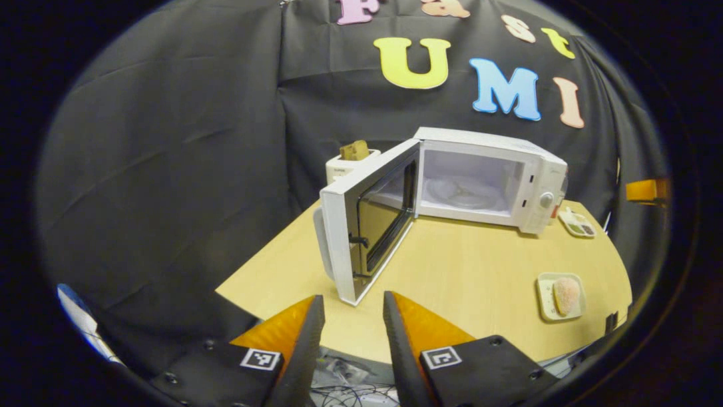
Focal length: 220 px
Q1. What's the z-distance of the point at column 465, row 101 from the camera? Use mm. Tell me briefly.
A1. Depth: 779 millimetres.

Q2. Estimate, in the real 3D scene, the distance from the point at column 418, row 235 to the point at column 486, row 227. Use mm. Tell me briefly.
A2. 222 millimetres or so.

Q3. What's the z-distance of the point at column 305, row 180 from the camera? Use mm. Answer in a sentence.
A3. It's roughly 1090 millimetres from the lens.

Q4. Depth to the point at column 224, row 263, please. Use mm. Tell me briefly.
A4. 730 millimetres or so.

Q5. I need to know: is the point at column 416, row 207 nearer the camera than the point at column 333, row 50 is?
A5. Yep.

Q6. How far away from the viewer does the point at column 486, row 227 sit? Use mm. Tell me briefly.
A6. 552 millimetres, roughly.

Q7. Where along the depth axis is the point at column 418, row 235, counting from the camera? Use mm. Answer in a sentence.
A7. It's roughly 553 millimetres from the lens.

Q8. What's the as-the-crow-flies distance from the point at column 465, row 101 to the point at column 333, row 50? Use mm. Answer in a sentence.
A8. That's roughly 687 millimetres.

